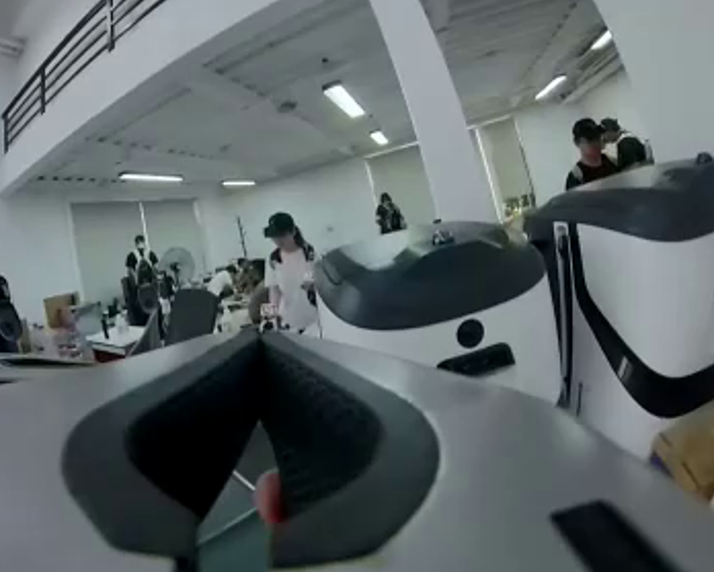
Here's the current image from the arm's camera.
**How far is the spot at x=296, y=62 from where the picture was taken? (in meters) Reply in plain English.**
The distance between the lens and the spot at x=296, y=62 is 2.33m.

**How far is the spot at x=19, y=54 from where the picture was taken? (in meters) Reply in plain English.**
The distance between the lens and the spot at x=19, y=54 is 1.87m.

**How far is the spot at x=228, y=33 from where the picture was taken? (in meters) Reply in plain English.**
The distance between the lens and the spot at x=228, y=33 is 1.31m.

